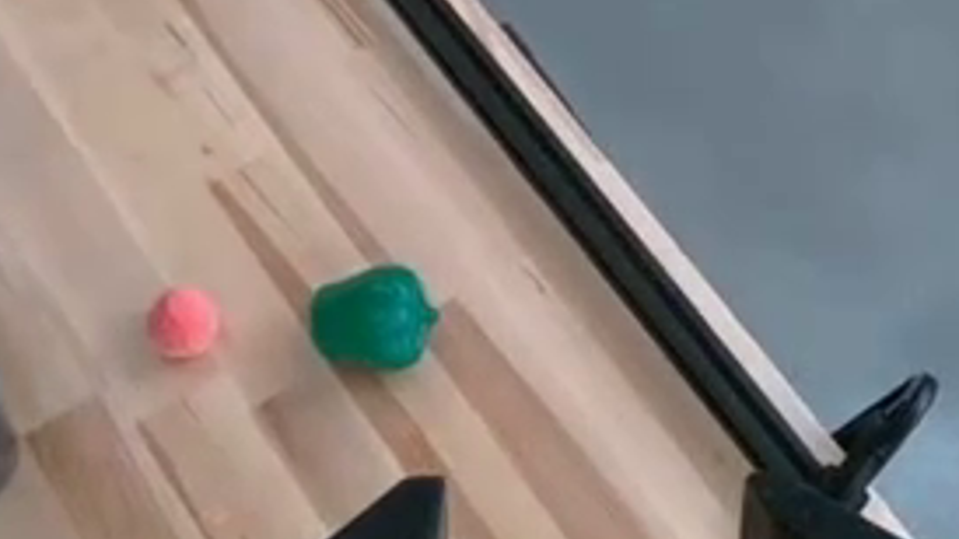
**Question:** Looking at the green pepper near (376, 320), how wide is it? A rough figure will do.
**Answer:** Approximately 6 cm.

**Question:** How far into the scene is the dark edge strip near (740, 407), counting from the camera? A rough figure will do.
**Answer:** Close to 55 cm.

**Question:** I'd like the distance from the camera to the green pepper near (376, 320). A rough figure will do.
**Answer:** Depth: 51 cm.

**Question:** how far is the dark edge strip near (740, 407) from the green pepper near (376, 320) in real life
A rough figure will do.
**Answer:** I get 18 cm.

